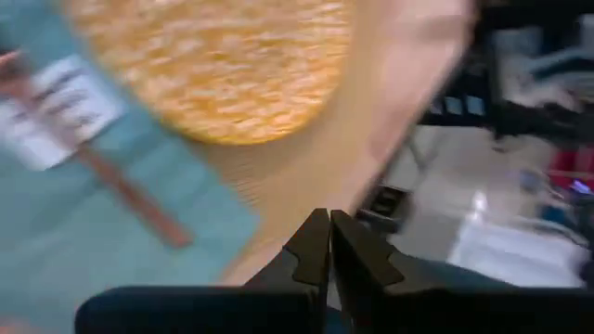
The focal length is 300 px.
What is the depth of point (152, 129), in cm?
18.1
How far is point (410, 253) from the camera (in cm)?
226.5
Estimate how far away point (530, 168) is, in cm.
391.1
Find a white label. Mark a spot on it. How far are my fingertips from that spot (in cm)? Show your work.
Where the fingertips would meet: pixel (327, 222), depth ≈ 11.0 cm
White label: pixel (72, 96), depth ≈ 15.4 cm
Forward = object depth - fingertip depth = 15.4 - 11.0 = 4.4 cm
Right of the fingertips ≈ -12.7 cm
Down from the fingertips ≈ -5.7 cm
Total distance = √(forward² + right² + down²) = √(4.4² + (-12.7)² + (-5.7)²) = 14.6 cm
